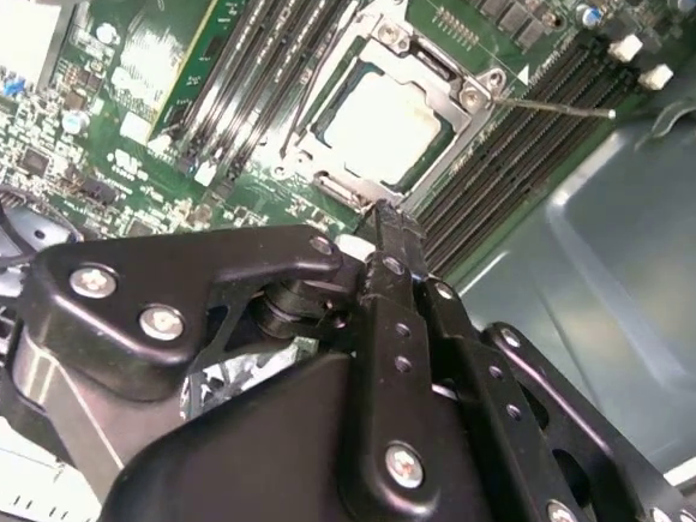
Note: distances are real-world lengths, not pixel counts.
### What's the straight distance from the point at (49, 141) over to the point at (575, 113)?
That's roughly 24.8 cm.

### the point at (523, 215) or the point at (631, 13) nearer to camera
The point at (631, 13) is in front.

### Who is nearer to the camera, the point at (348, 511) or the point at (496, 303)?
The closer one is the point at (348, 511).

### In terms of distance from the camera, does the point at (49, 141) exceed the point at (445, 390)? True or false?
True.

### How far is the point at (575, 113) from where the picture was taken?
I'd say 21.3 cm.

